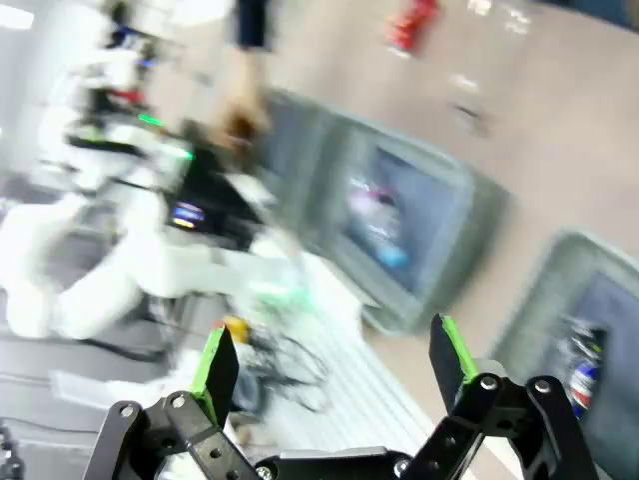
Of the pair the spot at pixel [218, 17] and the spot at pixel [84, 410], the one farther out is the spot at pixel [84, 410].
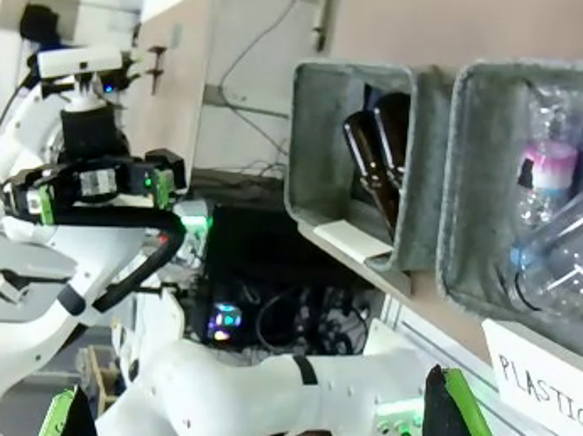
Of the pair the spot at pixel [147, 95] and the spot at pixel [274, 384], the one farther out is the spot at pixel [147, 95].
